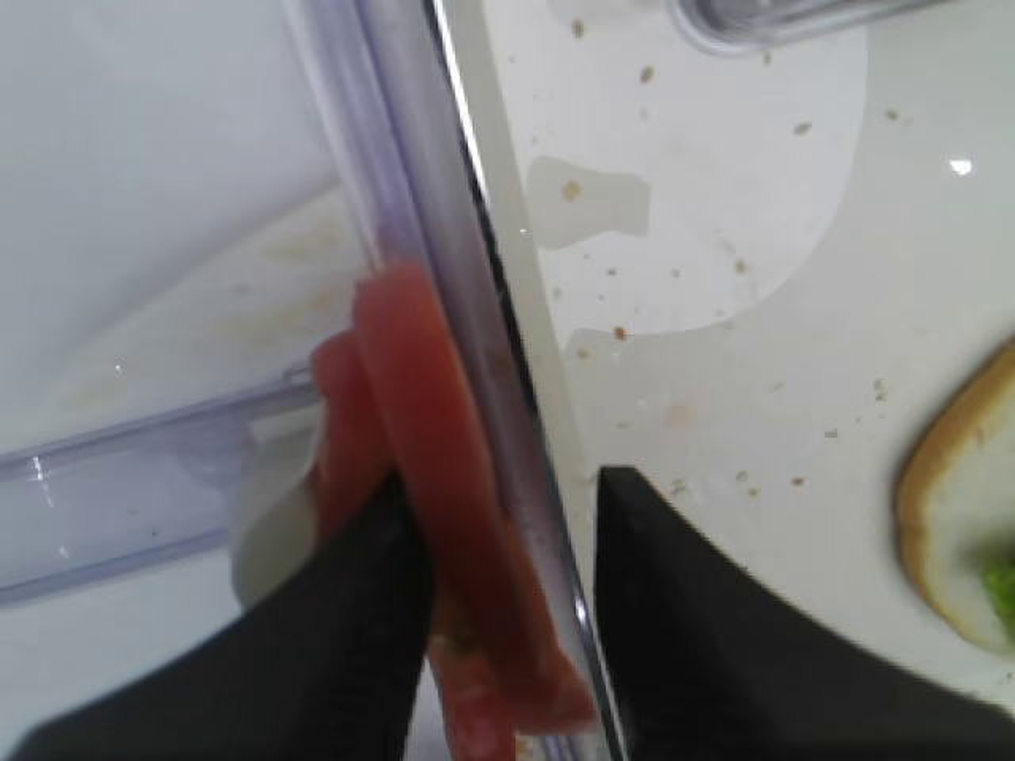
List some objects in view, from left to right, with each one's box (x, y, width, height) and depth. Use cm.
- clear plastic container: [0, 0, 620, 759], 14.5 cm
- red crab stick: [354, 262, 241, 470], 9.9 cm
- bread slice: [896, 344, 119, 309], 17.7 cm

